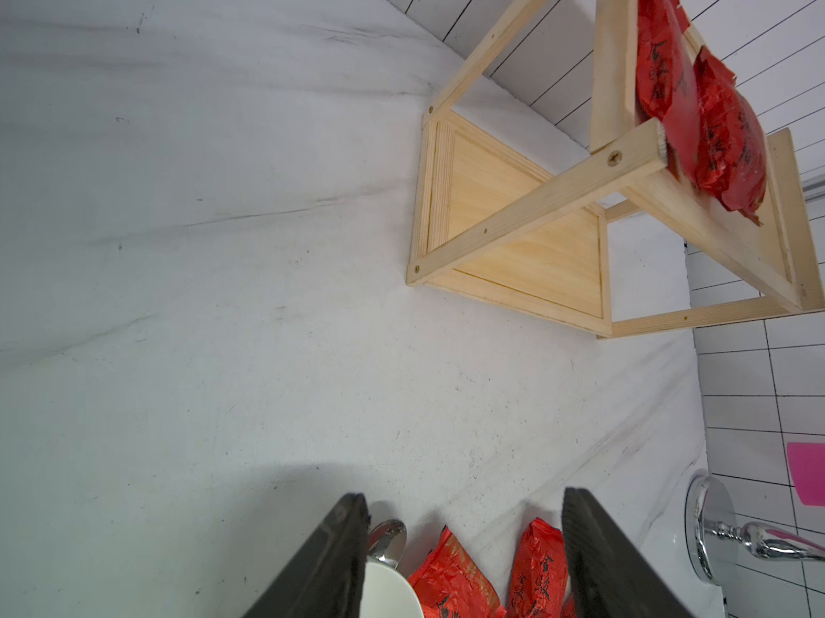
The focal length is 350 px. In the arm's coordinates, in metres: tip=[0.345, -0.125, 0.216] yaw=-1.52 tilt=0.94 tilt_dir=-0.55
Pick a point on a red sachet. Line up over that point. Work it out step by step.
Red sachet: pixel (731, 173)
Going straight down, the gripper lands at: (284, 443)
Offset right in the picture ≈ 0.164 m
Offset up in the picture ≈ 0.142 m
Picture right, in the arm's axes = (cos(yaw), sin(yaw)) = (cos(-1.52), sin(-1.52)) = (0.051, -0.999)
Picture up, in the arm's axes = (-sin(yaw), cos(yaw)) = (0.999, 0.051)
Move = offset right · picture right + offset up · picture up = 0.164 · (0.051, -0.999) + 0.142 · (0.999, 0.051) = (0.150, -0.157) m
New position = tip + move = (0.345, -0.125) + (0.150, -0.157) = (0.495, -0.282) m
Length of the move = √(0.150² + (-0.157)²) = 0.217 m
Already lined up (within 0.02 m)? 0.217 ≥ 0.02, so no
